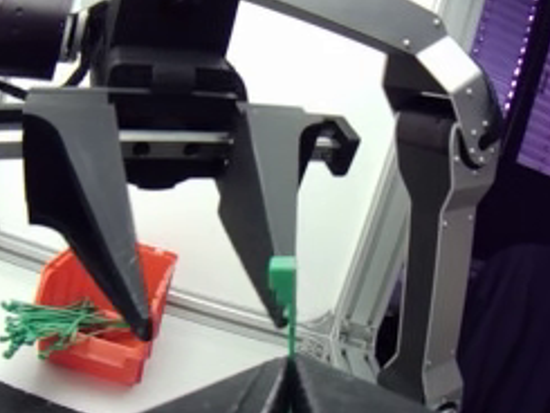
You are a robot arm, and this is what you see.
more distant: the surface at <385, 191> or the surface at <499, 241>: The surface at <499, 241>.
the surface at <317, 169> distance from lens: 844 millimeters.
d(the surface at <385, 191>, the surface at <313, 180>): 121 millimeters.
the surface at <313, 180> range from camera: 848 millimeters.
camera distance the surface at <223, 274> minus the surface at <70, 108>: 710 millimeters.
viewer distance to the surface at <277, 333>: 840 millimeters.
